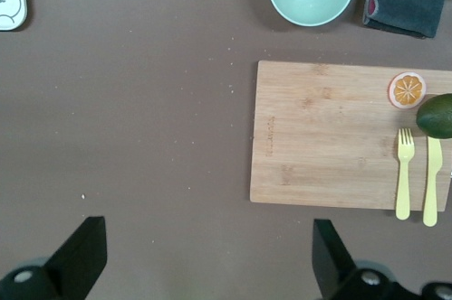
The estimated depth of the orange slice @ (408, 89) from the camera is 53.8 centimetres.
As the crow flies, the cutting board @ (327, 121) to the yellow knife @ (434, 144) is 17.4 centimetres.
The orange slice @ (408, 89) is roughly 5.8 centimetres across.
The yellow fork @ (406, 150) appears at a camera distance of 55.1 centimetres.
